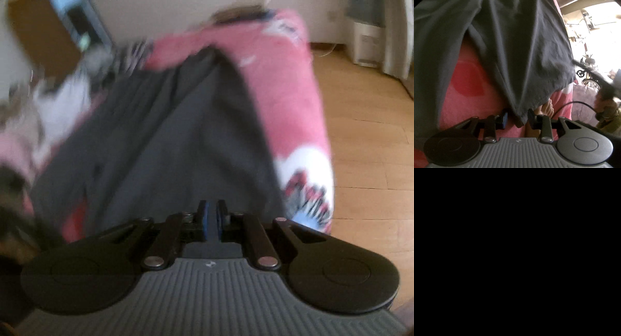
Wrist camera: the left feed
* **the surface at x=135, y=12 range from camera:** 130 cm
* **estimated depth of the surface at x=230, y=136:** 27 cm
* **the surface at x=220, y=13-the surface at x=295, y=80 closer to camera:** The surface at x=295, y=80
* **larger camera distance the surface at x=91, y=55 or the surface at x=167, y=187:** The surface at x=91, y=55
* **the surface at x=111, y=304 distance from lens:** 4 cm
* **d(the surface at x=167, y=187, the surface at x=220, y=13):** 69 cm
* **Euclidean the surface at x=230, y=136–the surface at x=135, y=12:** 187 cm
